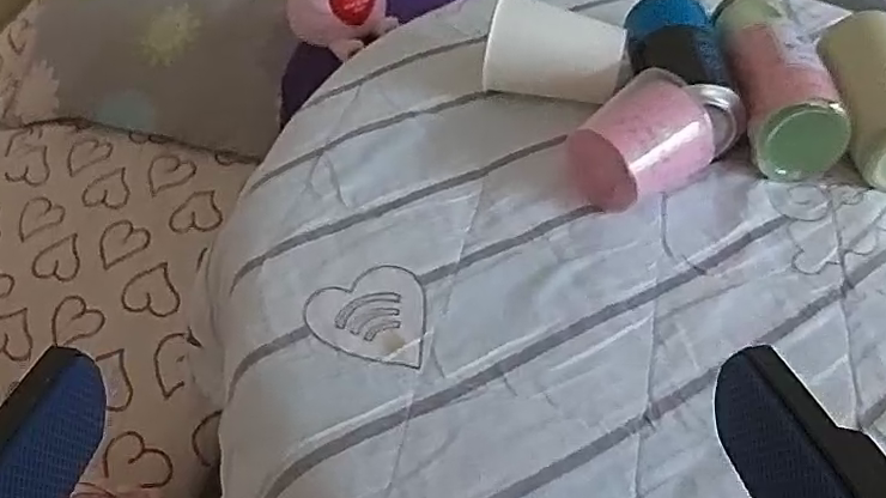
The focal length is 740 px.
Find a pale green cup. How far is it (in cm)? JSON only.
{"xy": [883, 96], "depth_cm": 38.8}
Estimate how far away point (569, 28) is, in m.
0.469
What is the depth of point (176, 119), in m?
1.159
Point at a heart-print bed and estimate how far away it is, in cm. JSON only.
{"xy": [40, 240], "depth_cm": 103.9}
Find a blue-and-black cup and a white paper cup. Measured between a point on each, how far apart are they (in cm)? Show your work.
Blue-and-black cup: at (673, 34), depth ≈ 44.9 cm
White paper cup: at (548, 48), depth ≈ 46.6 cm
Difference across the image ≈ 8.0 cm
Depth difference = 46.6 − 44.9 = 1.7 cm
Total distance = √(difference across the image² + depth difference²) = √(8.0² + 1.7²) = 8.2 cm
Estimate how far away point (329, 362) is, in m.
0.356
